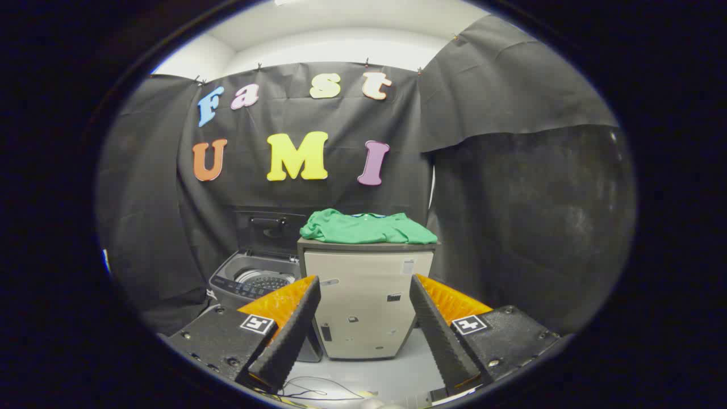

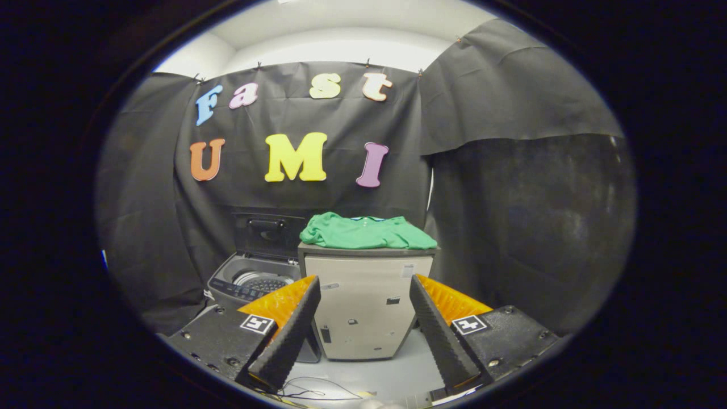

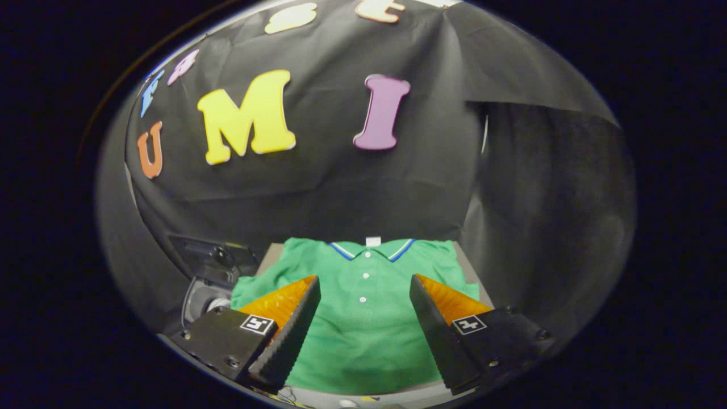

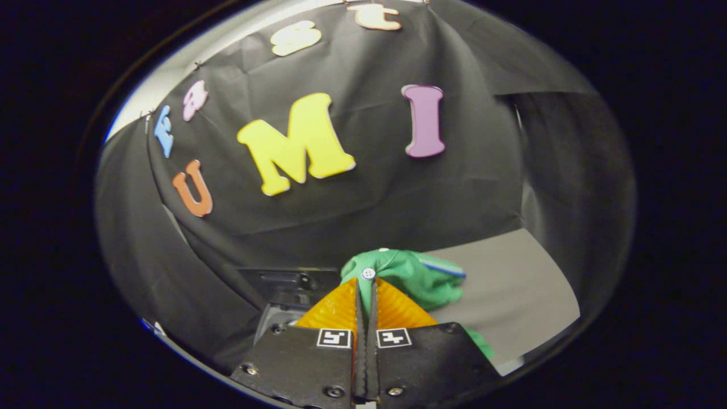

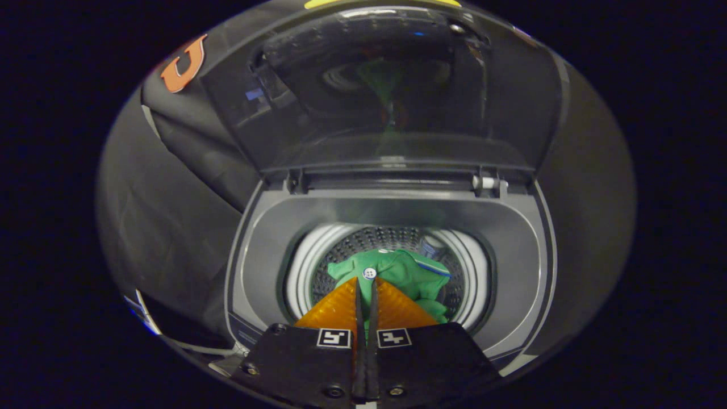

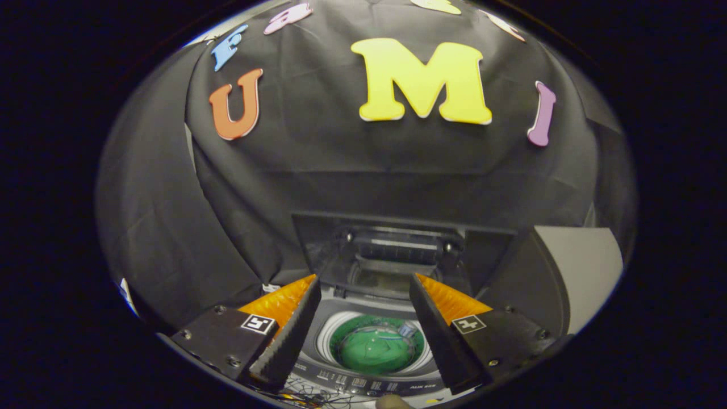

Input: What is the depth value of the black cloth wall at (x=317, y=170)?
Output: 54.3 centimeters.
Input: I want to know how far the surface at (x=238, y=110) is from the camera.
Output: 42.3 centimeters.
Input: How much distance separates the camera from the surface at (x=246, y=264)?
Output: 81.6 centimeters.
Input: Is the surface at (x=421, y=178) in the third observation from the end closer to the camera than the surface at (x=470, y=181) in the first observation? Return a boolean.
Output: True
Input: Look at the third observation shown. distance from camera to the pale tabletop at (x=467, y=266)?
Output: 24.4 centimeters.
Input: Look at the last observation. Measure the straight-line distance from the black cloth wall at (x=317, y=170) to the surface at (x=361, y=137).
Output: 18.2 centimeters.
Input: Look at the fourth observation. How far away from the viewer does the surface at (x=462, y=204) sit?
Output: 63.2 centimeters.
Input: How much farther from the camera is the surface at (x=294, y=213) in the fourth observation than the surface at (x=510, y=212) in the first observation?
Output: 16.5 centimeters.
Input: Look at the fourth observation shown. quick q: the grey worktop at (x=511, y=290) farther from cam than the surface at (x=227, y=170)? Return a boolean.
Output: False
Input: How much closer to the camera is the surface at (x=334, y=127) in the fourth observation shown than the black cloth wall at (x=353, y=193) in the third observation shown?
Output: 13.6 centimeters.
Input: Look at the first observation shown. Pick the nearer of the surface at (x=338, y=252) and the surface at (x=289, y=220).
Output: The surface at (x=338, y=252).
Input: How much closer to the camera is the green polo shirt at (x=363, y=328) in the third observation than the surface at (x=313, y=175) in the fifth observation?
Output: 5.8 centimeters.
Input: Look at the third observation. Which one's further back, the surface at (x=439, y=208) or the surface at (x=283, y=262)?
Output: The surface at (x=439, y=208).
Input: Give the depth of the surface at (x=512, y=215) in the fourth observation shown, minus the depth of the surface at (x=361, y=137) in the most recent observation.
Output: 12.1 centimeters.
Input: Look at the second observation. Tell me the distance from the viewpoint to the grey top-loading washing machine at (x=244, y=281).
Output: 57.6 centimeters.
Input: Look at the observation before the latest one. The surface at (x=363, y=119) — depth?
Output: 16.0 centimeters.
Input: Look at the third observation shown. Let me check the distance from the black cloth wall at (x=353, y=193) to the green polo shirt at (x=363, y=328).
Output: 53.1 centimeters.
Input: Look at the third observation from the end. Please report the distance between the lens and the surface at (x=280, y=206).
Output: 64.8 centimeters.
